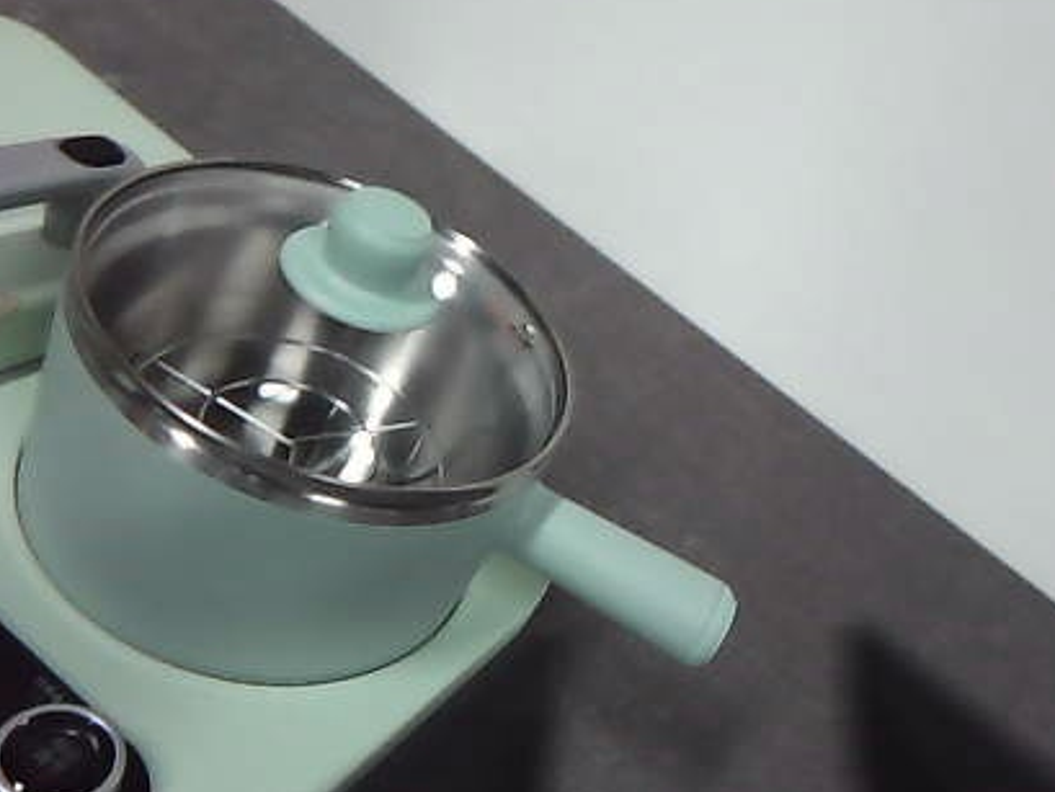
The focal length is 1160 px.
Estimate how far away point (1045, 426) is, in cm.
73.6
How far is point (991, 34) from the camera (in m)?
0.677
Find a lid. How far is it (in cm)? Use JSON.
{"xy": [331, 354], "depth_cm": 42.7}
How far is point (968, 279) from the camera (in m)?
0.726
